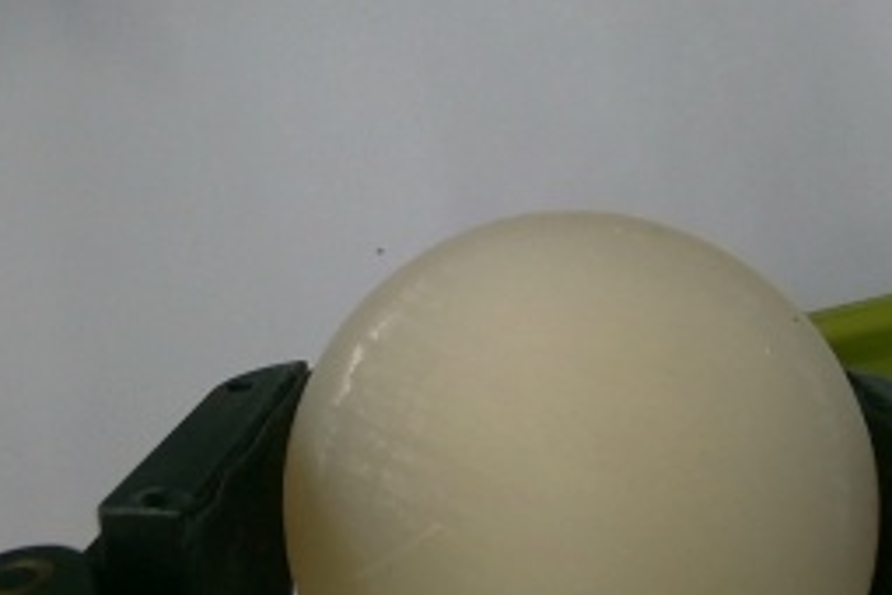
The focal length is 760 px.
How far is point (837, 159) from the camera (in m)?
0.198
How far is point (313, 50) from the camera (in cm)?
20.8
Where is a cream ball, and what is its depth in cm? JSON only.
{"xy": [578, 477], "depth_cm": 7.2}
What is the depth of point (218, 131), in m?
0.204
